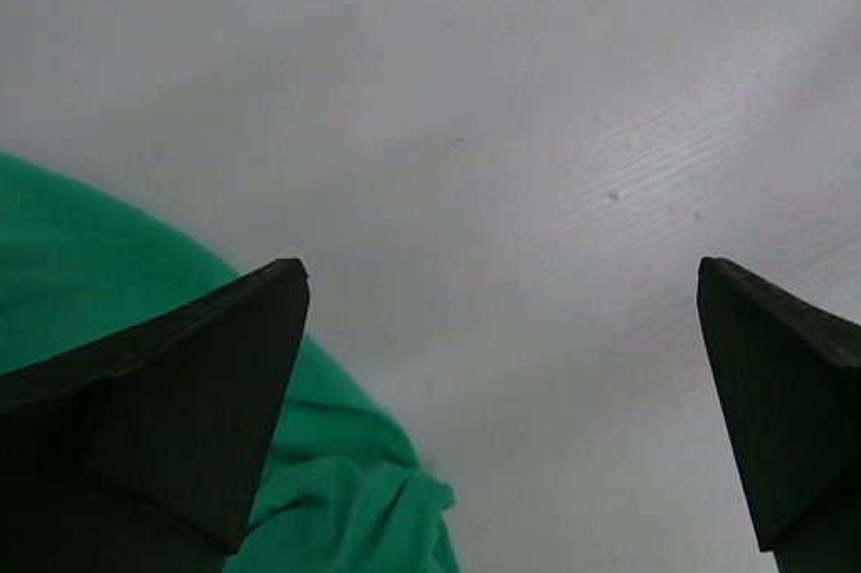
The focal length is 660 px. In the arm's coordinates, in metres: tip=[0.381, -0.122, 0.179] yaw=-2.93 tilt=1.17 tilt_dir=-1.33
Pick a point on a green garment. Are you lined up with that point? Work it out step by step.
Green garment: at (78, 266)
Where the gripper would land if lowered straight down: (534, 332)
Offset right in the image ≈ -0.207 m
Offset up in the image ≈ 0.029 m
Image right, in the arm's axes = (cos(yaw), sin(yaw)) = (cos(-2.93), sin(-2.93)) = (-0.978, -0.210)
Image up, in the arm's axes = (-sin(yaw), cos(yaw)) = (0.210, -0.978)
Move = offset right × image right + offset up × image up = -0.207 × (-0.978, -0.210) + 0.029 × (0.210, -0.978) = (0.209, 0.015) m
New position = tip + move = (0.381, -0.122) + (0.209, 0.015) = (0.590, -0.107) m
Distance to move = √(0.209² + 0.015²) = 0.210 m
Lined up (within 0.02 m)? 0.210 ≥ 0.02, so no
